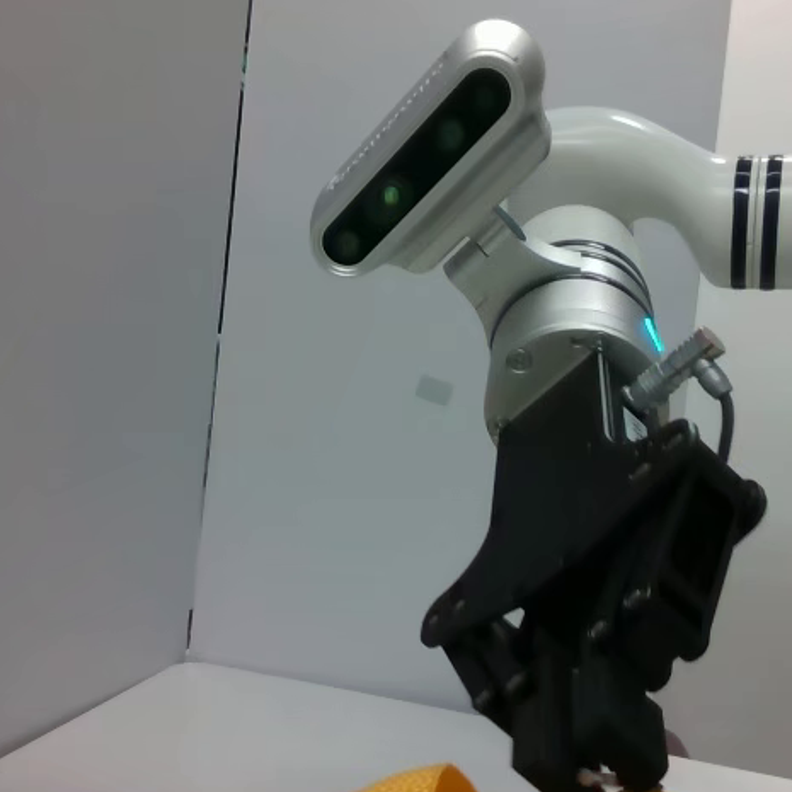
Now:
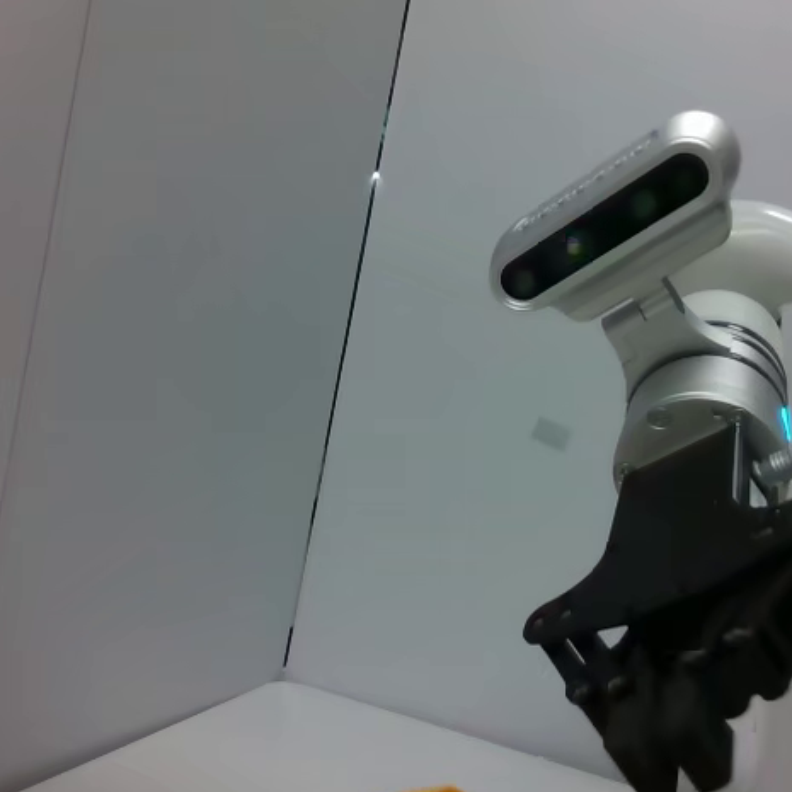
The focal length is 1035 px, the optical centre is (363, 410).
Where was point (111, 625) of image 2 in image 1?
out of view
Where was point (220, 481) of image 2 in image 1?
[99, 467]
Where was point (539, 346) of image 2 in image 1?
[415, 304]
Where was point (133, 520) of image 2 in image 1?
[6, 515]
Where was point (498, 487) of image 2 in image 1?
[386, 449]
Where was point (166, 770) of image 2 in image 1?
[64, 768]
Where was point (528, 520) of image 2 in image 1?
[419, 478]
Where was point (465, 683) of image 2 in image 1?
[369, 646]
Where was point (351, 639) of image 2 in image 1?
[252, 614]
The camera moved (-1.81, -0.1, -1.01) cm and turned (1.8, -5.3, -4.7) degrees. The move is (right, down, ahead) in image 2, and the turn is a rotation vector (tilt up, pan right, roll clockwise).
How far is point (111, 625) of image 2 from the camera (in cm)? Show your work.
Match in image 1: out of view, so can't triangulate
Depth by eye ≈ 68.9 cm
